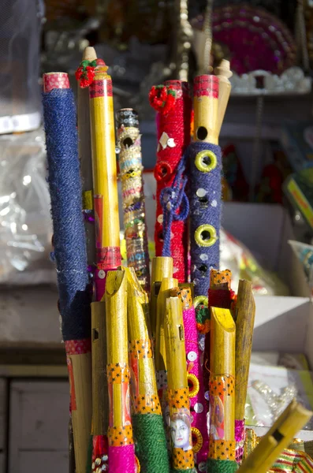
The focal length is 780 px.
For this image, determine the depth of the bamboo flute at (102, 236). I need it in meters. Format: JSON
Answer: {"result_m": 0.680}
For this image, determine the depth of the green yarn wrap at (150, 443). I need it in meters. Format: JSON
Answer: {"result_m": 0.592}
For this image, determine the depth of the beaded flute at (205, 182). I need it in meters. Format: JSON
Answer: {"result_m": 0.710}
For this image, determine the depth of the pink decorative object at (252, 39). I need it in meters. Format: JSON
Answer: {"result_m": 1.224}
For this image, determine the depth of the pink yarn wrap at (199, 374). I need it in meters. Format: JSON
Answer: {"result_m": 0.639}
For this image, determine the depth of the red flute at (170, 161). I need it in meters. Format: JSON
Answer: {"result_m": 0.723}
